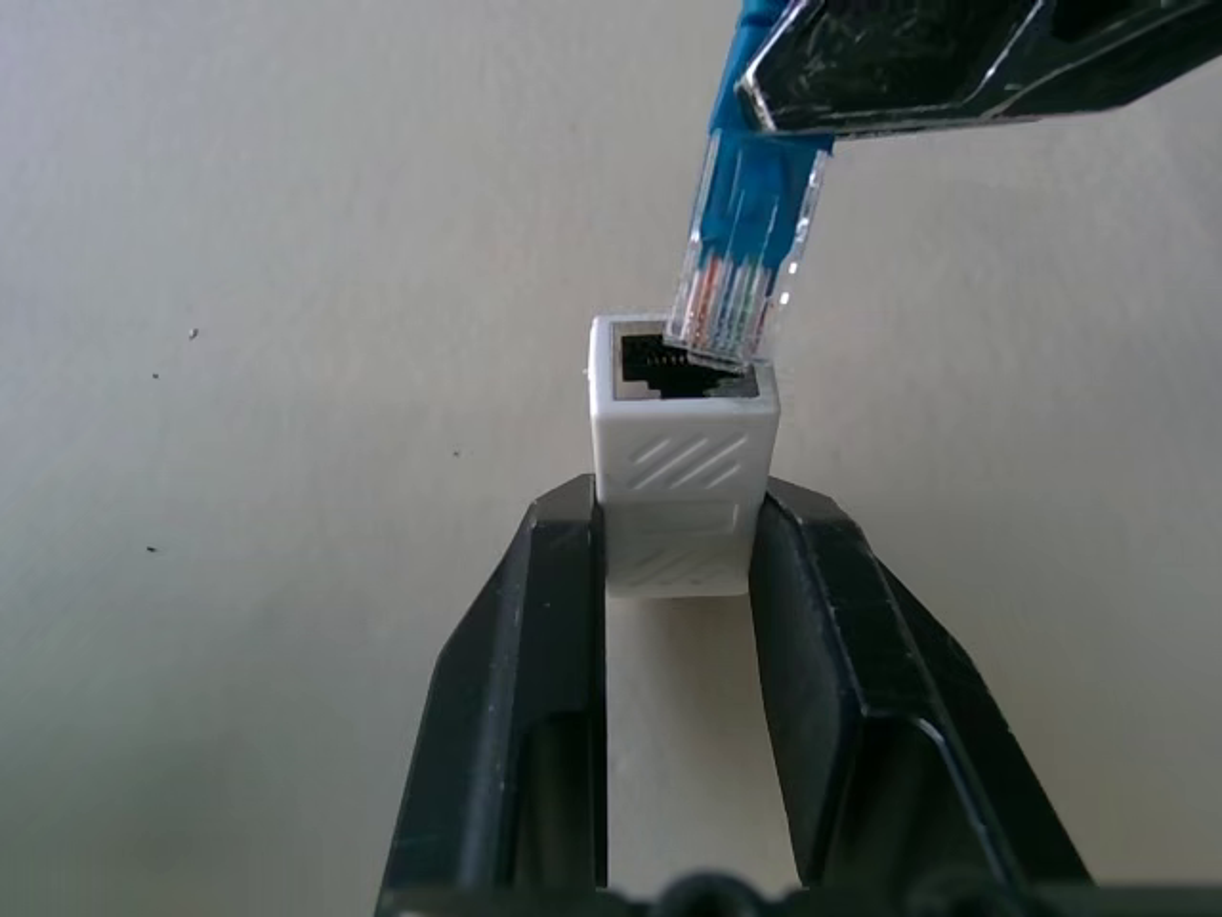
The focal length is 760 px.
Q1. Can the hand, opened 4.1 centimetres, get around the white coupler?
A1. yes

Q2. What's the camera's distance to the white coupler, in cm?
A2. roughly 8.6 centimetres

